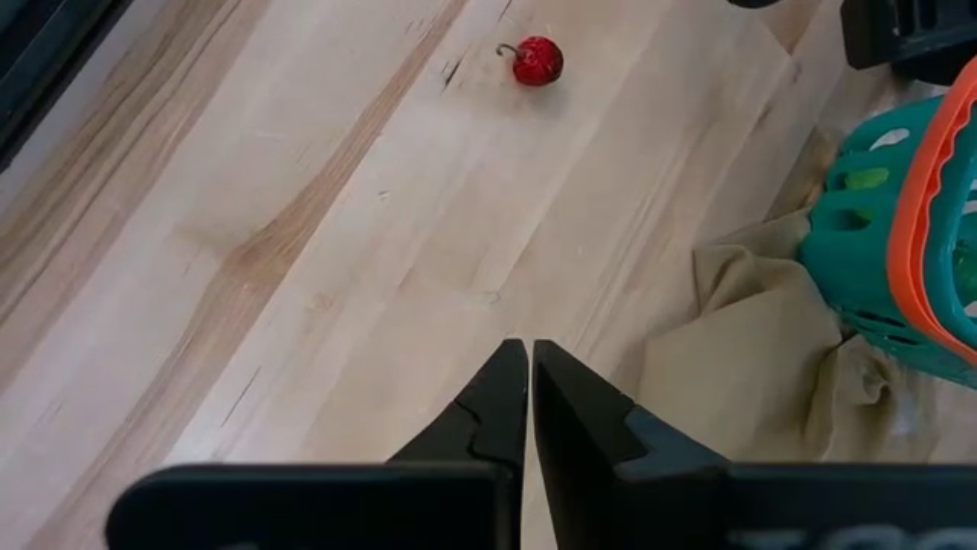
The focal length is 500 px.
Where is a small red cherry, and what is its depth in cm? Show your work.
Position in the image: (538, 63)
Edge pixels: (513, 67), (562, 55)
Apparent size = sqrt((562 - 513)^2 + (67 - 55)^2) = 50 px
Physical size: about 2.3 cm
Depth = focal length * physical size / apparent size = 500 * 2.3 / 50 = 23.0 cm
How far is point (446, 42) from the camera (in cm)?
22.1
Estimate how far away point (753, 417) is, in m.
0.267
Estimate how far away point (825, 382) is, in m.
0.318
